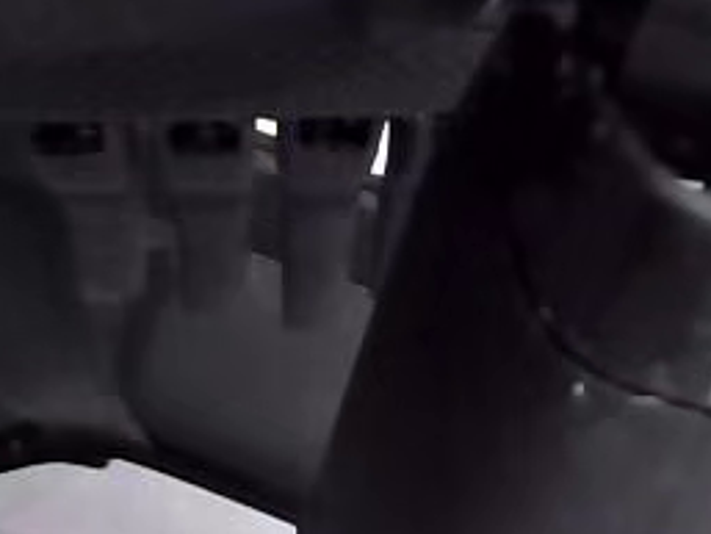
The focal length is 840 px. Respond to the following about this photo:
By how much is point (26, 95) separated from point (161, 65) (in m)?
0.012

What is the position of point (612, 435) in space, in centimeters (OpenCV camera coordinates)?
(1.7, 1.1, 5.5)

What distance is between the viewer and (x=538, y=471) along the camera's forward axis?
5.8 cm

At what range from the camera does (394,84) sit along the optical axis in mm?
71

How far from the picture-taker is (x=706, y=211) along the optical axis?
0.050m

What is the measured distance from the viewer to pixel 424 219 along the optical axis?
6.5 cm

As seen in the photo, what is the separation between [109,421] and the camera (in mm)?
600

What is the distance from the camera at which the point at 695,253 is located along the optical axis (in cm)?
5.0

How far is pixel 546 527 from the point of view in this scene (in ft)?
0.194

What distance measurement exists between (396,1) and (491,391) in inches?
1.09

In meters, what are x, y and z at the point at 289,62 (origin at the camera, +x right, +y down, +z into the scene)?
(-0.005, -0.015, 0.069)

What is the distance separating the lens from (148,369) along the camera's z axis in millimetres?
526

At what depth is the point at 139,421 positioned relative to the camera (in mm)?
588

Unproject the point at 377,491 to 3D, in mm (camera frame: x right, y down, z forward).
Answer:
(2, 18, 68)
